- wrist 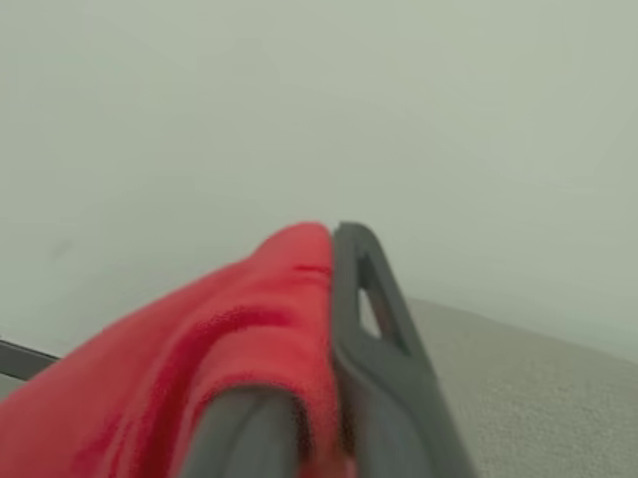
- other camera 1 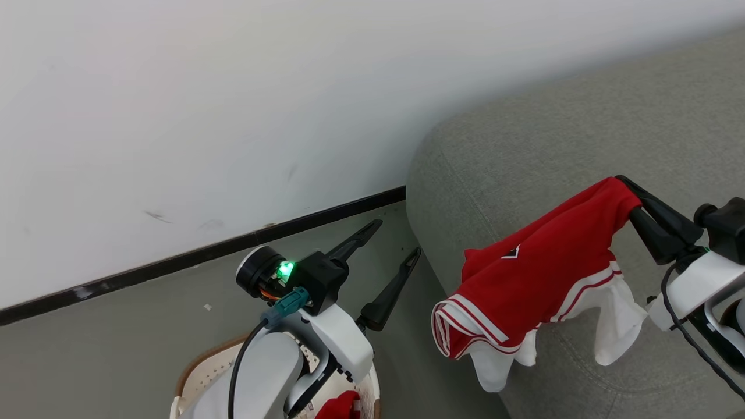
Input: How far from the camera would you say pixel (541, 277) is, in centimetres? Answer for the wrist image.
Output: About 60.2 cm from the camera.
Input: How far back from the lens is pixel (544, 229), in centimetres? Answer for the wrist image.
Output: About 58.0 cm.
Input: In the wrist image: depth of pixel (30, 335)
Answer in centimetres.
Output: Around 72.9 cm.
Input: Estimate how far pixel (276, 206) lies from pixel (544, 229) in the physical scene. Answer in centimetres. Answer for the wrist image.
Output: It comes to 21.7 cm.
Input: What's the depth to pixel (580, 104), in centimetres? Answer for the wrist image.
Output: About 52.5 cm from the camera.
